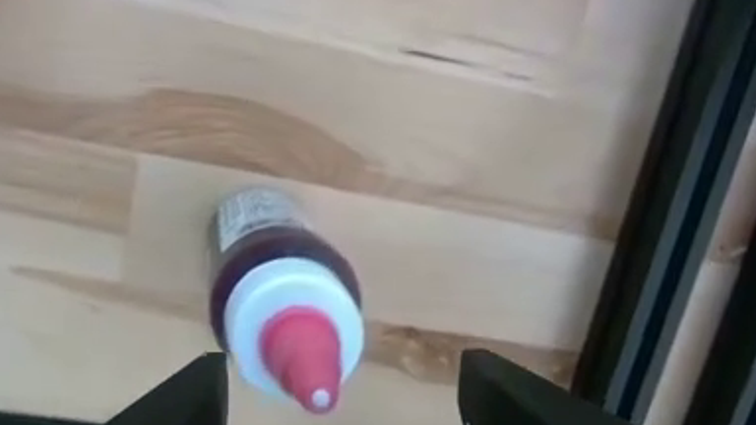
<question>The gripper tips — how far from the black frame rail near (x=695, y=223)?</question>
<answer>Approximately 0.178 meters.</answer>
